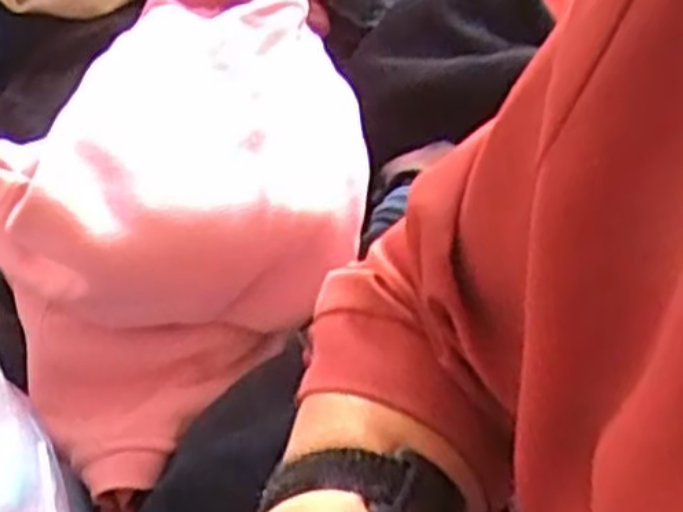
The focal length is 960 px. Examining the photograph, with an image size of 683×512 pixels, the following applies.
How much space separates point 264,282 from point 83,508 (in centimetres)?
15.9

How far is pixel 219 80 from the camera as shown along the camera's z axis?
1.827ft

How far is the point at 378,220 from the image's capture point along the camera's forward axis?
583 mm

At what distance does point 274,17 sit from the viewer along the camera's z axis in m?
0.59

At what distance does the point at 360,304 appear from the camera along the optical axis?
389 millimetres

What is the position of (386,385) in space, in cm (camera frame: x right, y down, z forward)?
(1.5, 4.7, 36.4)

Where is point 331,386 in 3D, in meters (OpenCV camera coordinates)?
(-0.005, 0.049, 0.374)

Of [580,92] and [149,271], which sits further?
[149,271]

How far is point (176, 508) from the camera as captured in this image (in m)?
0.52

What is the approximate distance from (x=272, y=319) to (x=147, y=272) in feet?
0.31

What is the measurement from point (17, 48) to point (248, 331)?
0.922 ft

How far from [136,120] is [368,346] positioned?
0.21 metres

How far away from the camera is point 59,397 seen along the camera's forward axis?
0.54 metres

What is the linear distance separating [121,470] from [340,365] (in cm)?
19.3

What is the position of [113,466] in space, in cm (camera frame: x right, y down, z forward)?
(-12.3, 11.3, 51.1)

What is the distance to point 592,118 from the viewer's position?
0.872 feet

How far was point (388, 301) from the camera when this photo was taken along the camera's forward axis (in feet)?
1.26

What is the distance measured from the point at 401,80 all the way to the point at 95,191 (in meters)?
0.26

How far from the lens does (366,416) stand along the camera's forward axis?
356 mm
